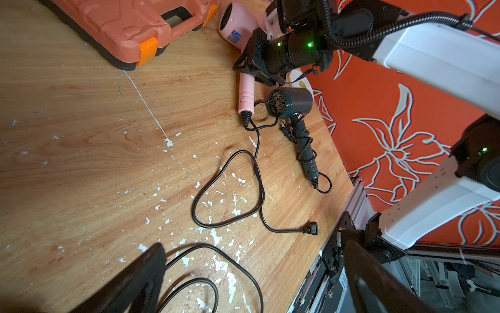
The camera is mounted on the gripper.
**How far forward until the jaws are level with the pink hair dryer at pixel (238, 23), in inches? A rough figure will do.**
Around 16 in.

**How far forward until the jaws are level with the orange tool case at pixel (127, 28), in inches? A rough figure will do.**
Around 8 in.

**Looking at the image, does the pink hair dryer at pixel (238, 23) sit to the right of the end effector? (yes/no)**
No.

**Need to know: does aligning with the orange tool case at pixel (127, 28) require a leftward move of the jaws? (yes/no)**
Yes.

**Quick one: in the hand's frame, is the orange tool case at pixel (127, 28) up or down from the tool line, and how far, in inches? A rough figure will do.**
5 in up.

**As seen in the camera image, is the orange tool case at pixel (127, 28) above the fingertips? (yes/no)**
Yes.

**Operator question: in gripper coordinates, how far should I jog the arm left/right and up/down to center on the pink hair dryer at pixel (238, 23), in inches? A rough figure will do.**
1 in left, 6 in up.

